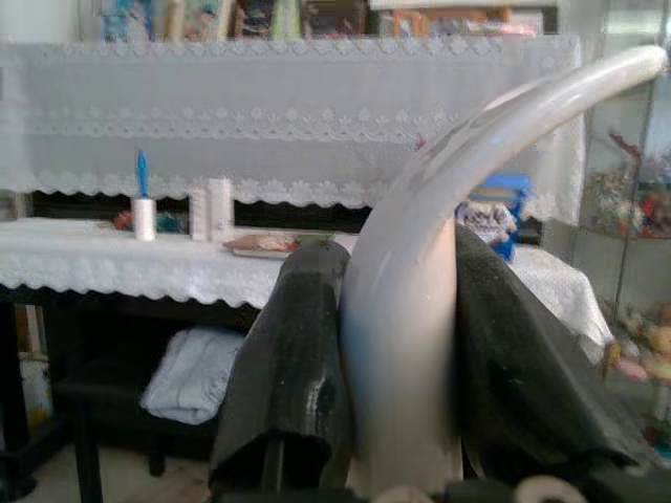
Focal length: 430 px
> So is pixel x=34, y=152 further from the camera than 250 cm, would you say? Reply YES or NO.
NO
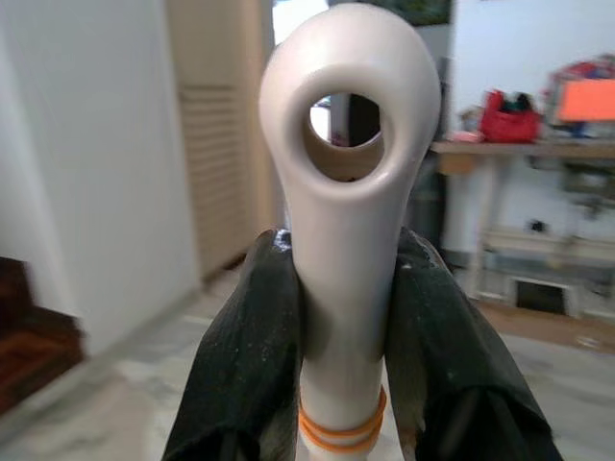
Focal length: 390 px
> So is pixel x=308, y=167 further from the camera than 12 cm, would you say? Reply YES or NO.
NO
